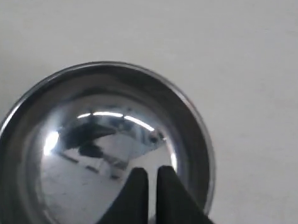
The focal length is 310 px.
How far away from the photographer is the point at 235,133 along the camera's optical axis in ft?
0.86

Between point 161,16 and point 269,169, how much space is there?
0.18 m

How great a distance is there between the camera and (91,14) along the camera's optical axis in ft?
1.06

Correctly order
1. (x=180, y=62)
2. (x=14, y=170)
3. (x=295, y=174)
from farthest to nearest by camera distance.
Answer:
(x=180, y=62) > (x=295, y=174) > (x=14, y=170)

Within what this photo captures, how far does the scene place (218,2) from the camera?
0.31m

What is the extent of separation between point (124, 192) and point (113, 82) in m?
0.13

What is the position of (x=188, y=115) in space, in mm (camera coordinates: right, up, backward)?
(25, -2, -202)

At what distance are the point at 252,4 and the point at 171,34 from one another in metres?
0.09

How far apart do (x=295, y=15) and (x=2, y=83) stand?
28.9 cm

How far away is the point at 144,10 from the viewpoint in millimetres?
320

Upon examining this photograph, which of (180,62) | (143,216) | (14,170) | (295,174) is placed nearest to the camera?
(143,216)

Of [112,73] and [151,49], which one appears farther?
[151,49]

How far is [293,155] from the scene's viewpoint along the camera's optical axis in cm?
25.0

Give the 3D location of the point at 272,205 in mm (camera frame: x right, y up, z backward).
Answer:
(94, -71, -238)

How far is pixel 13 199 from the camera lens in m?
0.20

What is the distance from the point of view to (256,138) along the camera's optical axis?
25.8cm

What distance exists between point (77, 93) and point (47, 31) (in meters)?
0.14

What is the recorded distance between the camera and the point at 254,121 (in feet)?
0.86

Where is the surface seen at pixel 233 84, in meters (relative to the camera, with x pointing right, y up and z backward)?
(0.076, 0.024, -0.278)

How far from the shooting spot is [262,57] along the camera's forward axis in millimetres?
286

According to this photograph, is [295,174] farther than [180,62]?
No

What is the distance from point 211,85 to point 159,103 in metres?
0.08

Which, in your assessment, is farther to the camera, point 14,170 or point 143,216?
point 14,170
